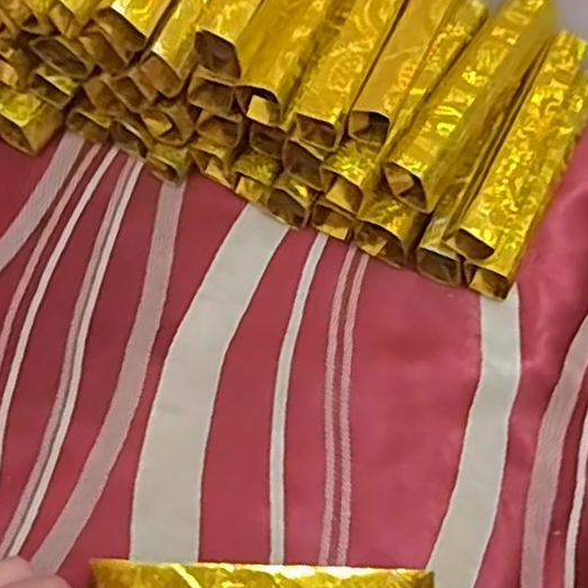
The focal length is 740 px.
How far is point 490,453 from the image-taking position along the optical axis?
32.1cm

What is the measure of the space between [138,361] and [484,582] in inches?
6.90

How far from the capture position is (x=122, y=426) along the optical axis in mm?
316

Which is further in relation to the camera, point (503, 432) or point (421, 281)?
point (421, 281)

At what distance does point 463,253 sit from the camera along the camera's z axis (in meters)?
0.348

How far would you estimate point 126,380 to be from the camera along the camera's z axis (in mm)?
327

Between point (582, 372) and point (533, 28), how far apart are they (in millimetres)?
167

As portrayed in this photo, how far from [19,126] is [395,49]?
7.24 inches

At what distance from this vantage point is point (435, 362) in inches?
13.36

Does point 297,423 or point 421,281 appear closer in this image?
point 297,423

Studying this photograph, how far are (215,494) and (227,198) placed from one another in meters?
0.153

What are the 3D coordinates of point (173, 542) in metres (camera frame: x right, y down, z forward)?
(-0.049, 0.102, 0.291)

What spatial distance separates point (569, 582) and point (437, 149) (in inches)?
7.60

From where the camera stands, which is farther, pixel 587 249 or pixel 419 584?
pixel 587 249

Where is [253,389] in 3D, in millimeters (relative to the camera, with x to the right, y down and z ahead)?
(-18, 43, 327)

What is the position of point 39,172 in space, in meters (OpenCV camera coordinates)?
(-0.130, -0.061, 0.381)

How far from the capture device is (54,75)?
0.365 metres

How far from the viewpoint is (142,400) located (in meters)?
0.323

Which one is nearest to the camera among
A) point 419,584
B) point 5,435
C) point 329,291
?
point 419,584

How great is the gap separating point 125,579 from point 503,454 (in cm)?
16.8

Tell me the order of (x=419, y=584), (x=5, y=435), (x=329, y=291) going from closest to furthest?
(x=419, y=584)
(x=5, y=435)
(x=329, y=291)

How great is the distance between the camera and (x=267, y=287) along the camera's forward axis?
1.171 feet

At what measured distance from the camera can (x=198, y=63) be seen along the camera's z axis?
33.8 centimetres
